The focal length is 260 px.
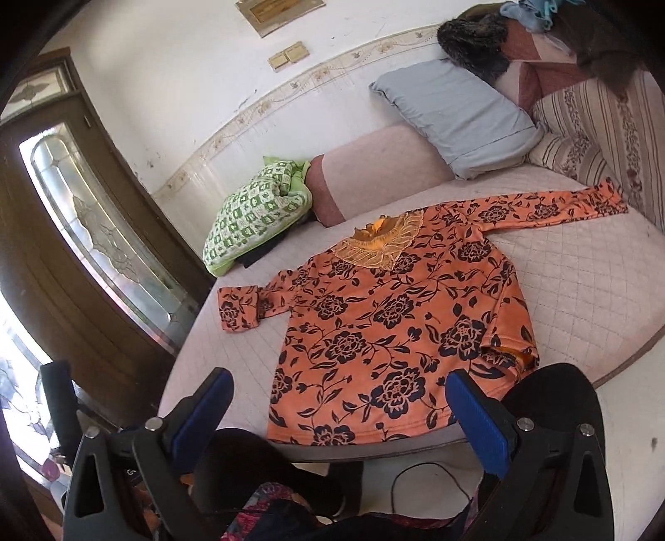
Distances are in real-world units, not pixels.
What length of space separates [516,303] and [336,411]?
305 millimetres

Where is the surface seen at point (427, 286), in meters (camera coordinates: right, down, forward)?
(0.157, -0.011, 0.422)

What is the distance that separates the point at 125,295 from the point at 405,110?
4.651ft

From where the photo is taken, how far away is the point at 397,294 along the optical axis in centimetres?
46.3

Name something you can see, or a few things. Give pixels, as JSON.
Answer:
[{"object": "striped cushion", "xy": [603, 137]}]

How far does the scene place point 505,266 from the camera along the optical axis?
13.93 inches

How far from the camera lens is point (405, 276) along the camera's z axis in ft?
1.57

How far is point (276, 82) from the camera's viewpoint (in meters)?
0.85

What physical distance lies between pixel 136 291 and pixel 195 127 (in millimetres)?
887

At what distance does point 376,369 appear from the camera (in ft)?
1.20

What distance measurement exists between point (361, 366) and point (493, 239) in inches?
13.99

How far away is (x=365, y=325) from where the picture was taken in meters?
0.44

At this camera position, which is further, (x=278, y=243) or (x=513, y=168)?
(x=278, y=243)

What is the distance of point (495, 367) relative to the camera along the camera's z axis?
274mm

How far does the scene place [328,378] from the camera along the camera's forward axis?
0.39m

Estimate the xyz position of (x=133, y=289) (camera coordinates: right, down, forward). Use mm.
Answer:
(-984, -16, 951)

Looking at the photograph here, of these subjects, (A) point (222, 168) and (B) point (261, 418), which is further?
(A) point (222, 168)

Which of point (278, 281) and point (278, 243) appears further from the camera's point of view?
point (278, 243)
